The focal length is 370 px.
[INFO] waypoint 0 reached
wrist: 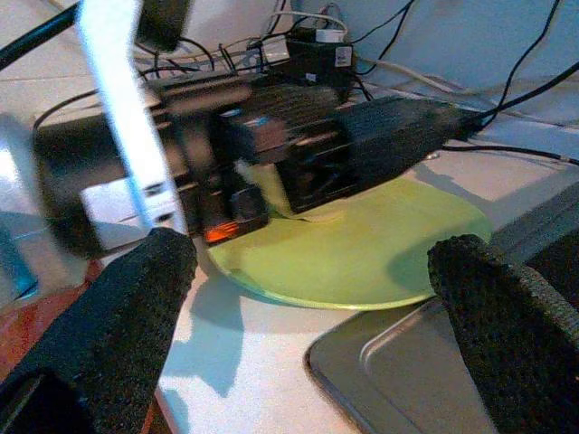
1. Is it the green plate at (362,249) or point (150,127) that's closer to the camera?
point (150,127)
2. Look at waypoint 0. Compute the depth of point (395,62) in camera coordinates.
approximately 0.618 m
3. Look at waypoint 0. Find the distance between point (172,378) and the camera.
approximately 0.188 m
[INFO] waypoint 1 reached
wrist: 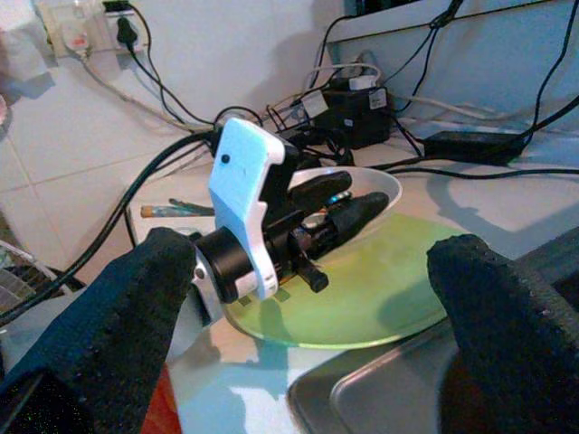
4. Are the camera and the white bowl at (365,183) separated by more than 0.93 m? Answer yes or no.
no
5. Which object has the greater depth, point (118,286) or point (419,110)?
point (419,110)
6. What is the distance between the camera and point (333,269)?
approximately 0.346 m
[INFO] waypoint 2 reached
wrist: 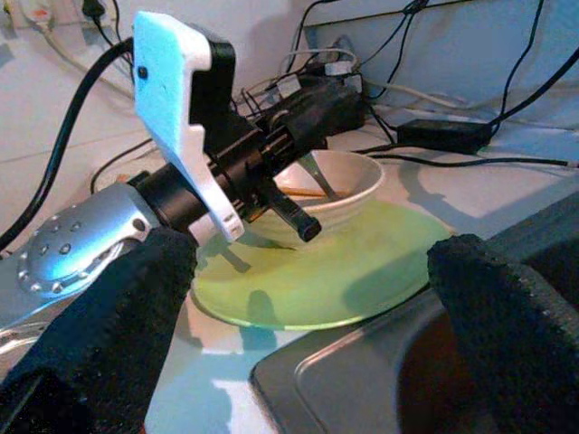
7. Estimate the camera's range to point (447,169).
approximately 0.479 m
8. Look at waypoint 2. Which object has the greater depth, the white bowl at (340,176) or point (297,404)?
the white bowl at (340,176)
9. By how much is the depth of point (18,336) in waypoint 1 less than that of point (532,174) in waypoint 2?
0.254 m
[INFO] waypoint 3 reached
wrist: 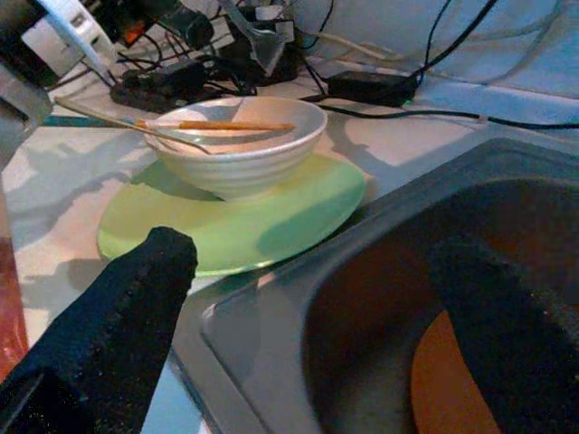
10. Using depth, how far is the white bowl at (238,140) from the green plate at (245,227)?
approximately 0.097 m
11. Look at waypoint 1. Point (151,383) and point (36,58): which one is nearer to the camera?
point (151,383)
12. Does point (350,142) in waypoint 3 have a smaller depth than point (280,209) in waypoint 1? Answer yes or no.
no
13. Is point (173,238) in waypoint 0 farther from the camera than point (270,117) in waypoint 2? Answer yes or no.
no
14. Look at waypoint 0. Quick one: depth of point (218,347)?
approximately 0.203 m
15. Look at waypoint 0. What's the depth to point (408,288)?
approximately 0.236 m
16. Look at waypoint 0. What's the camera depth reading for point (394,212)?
approximately 0.323 m
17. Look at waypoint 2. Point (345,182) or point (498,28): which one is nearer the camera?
point (345,182)
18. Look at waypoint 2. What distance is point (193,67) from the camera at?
approximately 0.134 m
